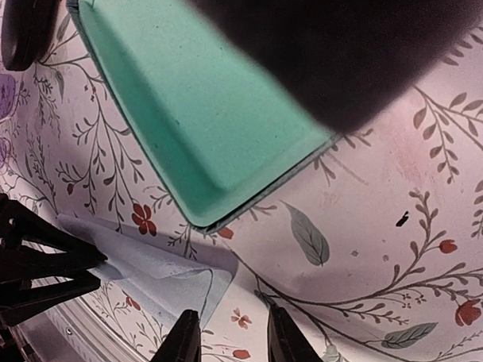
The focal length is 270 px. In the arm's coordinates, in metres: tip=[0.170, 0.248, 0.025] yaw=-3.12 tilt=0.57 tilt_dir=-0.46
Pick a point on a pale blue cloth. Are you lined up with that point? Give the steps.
Pale blue cloth: pixel (168, 283)
Spot straight below the gripper: (255, 294)
Gap right in the picture ≈ -0.050 m
Gap up in the picture ≈ -0.009 m, after correcting for the viewing angle (in raw pixels, the point is above the landing spot)
Picture right, in the arm's axes = (cos(yaw), sin(yaw)) = (cos(-3.12), sin(-3.12)) = (-1.000, -0.022)
Picture up, in the arm's axes = (-sin(yaw), cos(yaw)) = (0.022, -1.000)
Move = gap right × picture right + gap up × picture up = -0.050 × (-1.000, -0.022) + (-0.009) × (0.022, -1.000) = (0.050, 0.010) m
New position = tip + move = (0.170, 0.248) + (0.050, 0.010) = (0.220, 0.258) m
Distance to move = √(0.050² + 0.010²) = 0.051 m
Lined up (within 0.02 m)? 0.051 ≥ 0.02, so no
